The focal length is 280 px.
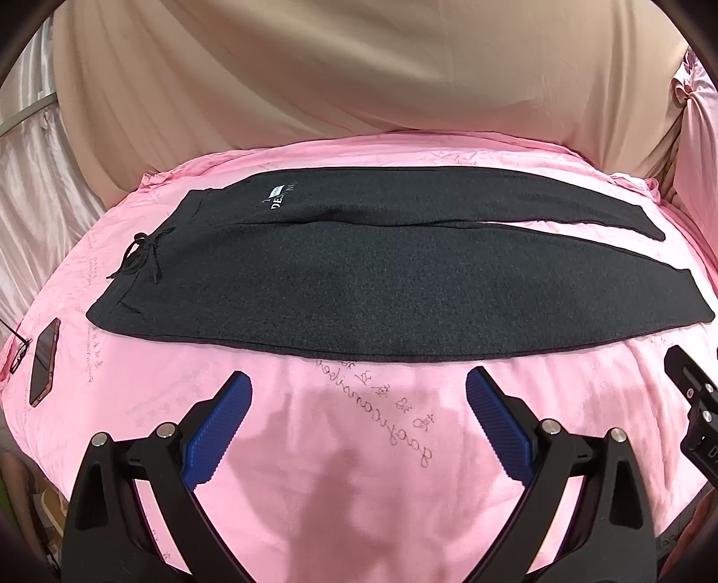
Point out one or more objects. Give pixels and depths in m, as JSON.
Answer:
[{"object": "pink bedsheet", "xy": [359, 448], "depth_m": 0.136}, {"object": "dark charcoal knit pants", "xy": [359, 287], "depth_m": 0.225}]

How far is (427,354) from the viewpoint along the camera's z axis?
0.176 meters

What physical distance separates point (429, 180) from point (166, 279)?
350mm

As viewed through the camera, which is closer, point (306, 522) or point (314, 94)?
point (306, 522)

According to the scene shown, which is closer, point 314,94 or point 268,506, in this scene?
point 268,506

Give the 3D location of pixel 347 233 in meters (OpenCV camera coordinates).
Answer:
(-0.012, -0.060, 0.280)

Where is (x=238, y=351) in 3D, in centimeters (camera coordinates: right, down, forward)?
(-8.9, 4.4, 18.8)

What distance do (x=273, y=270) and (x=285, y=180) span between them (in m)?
0.212

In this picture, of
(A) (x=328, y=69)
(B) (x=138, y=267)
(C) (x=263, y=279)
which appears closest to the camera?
(C) (x=263, y=279)

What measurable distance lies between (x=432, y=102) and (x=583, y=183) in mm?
329

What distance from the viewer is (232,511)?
0.105 meters

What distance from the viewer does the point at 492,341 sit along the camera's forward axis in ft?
0.580

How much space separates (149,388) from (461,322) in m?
0.249

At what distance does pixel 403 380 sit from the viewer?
166 millimetres

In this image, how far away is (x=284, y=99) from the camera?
1.345 feet

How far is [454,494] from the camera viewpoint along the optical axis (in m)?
0.111

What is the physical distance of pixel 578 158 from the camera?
0.424m

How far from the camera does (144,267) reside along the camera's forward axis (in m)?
0.281
